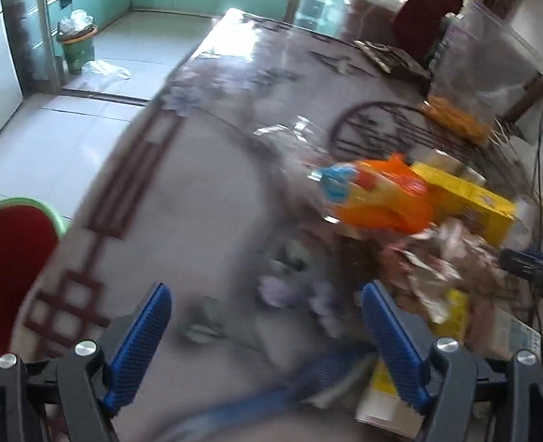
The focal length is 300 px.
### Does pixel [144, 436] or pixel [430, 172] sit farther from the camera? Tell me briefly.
Of pixel [144, 436] and pixel [430, 172], the camera is farther from pixel [430, 172].

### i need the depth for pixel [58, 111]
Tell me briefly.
Pixel [58, 111] has a depth from the camera of 126.3 centimetres.

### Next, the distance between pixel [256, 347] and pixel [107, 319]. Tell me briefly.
A string stretched from pixel [256, 347] to pixel [107, 319] would measure 12.2 centimetres.

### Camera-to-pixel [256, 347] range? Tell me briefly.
The z-distance from the camera to pixel [256, 347] is 22.7 centimetres.

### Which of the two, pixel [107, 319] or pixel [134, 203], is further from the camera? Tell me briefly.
For pixel [107, 319] versus pixel [134, 203], the deeper object is pixel [134, 203].

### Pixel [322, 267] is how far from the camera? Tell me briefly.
The z-distance from the camera to pixel [322, 267] is 27.9 centimetres.

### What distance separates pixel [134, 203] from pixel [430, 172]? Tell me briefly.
The vector from pixel [134, 203] to pixel [430, 172] has a length of 31.4 centimetres.

